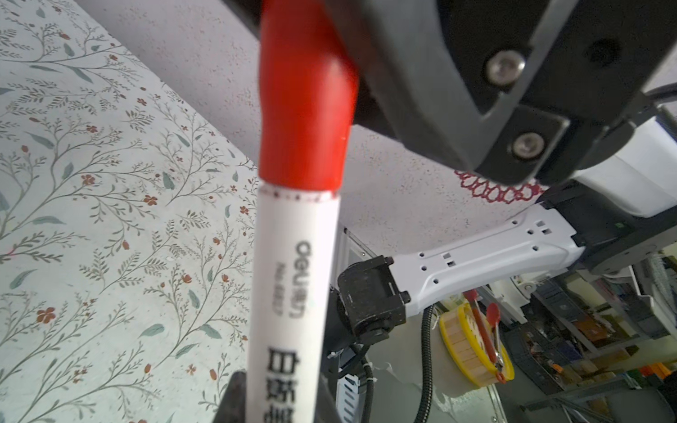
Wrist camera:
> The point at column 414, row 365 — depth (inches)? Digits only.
24.3
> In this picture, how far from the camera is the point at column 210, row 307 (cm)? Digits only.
35.1
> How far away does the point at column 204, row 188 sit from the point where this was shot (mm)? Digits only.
464
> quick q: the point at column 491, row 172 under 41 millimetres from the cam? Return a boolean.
false
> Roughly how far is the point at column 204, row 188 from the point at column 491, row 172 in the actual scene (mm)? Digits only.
451
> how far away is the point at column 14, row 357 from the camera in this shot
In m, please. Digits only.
0.192
